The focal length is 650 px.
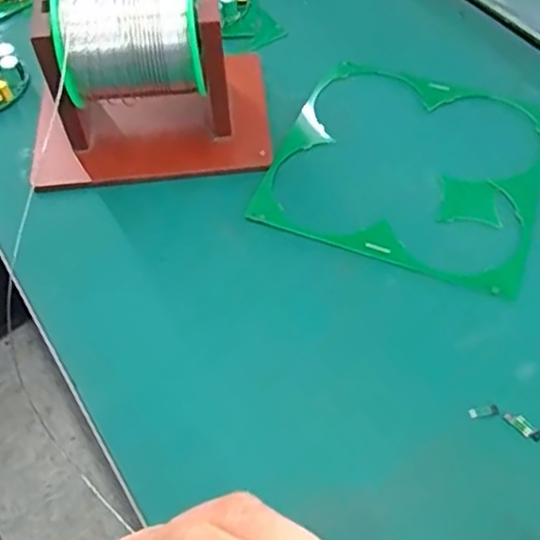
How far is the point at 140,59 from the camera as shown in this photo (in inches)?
13.17

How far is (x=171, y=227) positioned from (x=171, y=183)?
0.03 meters

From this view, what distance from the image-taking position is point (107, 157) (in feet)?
1.29

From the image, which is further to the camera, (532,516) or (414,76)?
(414,76)

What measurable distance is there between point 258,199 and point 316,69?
0.383ft

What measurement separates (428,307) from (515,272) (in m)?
0.05

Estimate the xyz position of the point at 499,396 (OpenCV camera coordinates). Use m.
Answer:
(0.103, 0.057, 0.294)

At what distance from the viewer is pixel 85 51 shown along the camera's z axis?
0.33 meters

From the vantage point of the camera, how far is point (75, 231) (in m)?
0.35

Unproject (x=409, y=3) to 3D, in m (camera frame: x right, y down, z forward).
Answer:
(0.101, -0.193, 0.464)

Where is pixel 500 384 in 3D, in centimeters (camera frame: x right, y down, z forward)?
(10.5, 5.2, 29.7)

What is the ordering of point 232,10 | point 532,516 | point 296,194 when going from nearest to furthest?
point 532,516 → point 296,194 → point 232,10

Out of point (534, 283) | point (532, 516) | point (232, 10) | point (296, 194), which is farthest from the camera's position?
point (232, 10)

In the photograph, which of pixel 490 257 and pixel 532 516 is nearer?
pixel 532 516

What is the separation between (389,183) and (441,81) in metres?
0.10

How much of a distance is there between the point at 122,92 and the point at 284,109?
0.337ft

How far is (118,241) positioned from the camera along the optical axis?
0.36 metres

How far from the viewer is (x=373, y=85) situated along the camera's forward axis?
0.41 m

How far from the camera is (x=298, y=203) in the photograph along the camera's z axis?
1.177 feet

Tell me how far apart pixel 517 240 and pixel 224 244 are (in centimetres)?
15.5

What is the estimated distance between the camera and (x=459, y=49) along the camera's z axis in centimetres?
42.7

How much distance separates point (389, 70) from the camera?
1.385 feet
